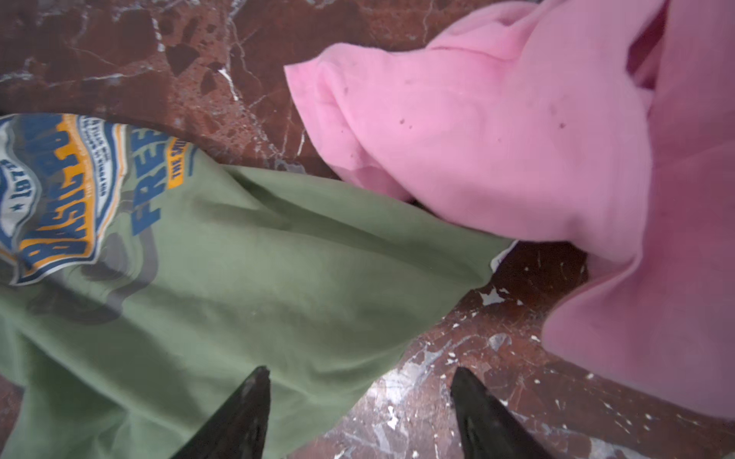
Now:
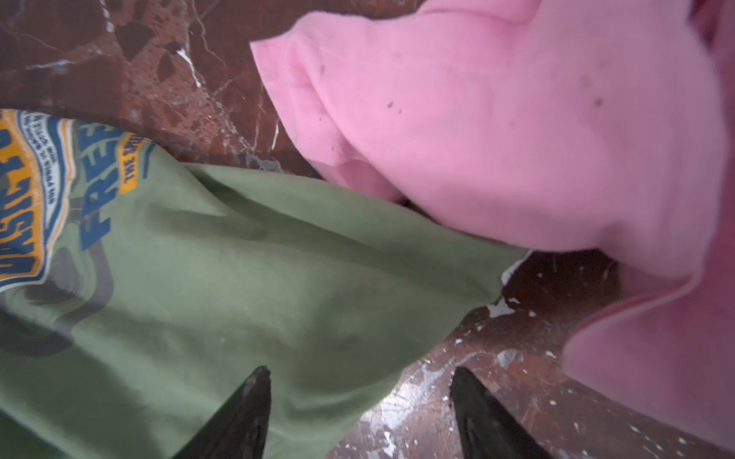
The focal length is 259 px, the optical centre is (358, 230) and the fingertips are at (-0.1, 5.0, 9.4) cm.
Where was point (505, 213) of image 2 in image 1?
[494, 211]
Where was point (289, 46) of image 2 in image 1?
[318, 70]
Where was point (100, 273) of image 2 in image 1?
[147, 255]
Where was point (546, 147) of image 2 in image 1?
[525, 158]
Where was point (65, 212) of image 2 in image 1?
[116, 203]
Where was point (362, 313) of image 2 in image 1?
[375, 292]
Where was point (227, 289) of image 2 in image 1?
[259, 271]
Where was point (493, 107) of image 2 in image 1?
[486, 126]
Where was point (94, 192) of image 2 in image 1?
[144, 187]
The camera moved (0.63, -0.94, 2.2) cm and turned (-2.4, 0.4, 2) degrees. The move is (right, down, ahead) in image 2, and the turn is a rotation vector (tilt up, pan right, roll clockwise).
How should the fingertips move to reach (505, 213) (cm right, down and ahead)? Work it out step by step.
Match in image 1: (494, 211)
Lens distortion: small
Without the rotation = (494, 211) rotated by (2.4, -0.4, -2) degrees = (491, 195)
Shift in y = 195 − 213 = -18 px
Pixels from centre = 195 − 230 = -35 px
Depth = (focal length × move down − pixels from centre × move ahead) / shift = (259 × (-0.94) − (-35) × 2.2) / (-18) = (-243.46 − (-77)) / (-18) = -166.46 / (-18) = 9.2 cm
Right of the camera = (x − centre x) × depth / focal length = (505 − 358) × 9.2 / 259 = 5.2 cm
Down from the camera = (y − centre y) × depth / focal length = (213 − 230) × 9.2 / 259 = -0.6 cm
Offset = (right, down, depth) − fingertips = (5.2, -0.6, 9.2) − (-0.1, 5.0, 9.4) = (5.3, -5.6, -0.2) cm
Between the fingers? no
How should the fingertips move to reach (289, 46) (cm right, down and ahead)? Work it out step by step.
Match in image 1: (318, 70)
Lens distortion: small
Without the rotation = (318, 70) rotated by (2.4, -0.4, -2) degrees = (309, 56)
Shift in x = 309 − 289 = 20 px
Pixels from centre = 309 − 358 = -49 px
Depth = (focal length × move right − pixels from centre × move ahead) / shift = (259 × 0.63 − (-49) × 2.2) / 20 = (163.17 − (-107.8)) / 20 = 270.97 / 20 = 13.5 cm
Right of the camera ≈ -3.6 cm
Down from the camera ≈ -9.0 cm
Offset = (right, down, depth) − fingertips = (-3.6, -9.0, 13.5) − (-0.1, 5.0, 9.4) = (-3.5, -14.0, 4.1) cm
Between the fingers? no
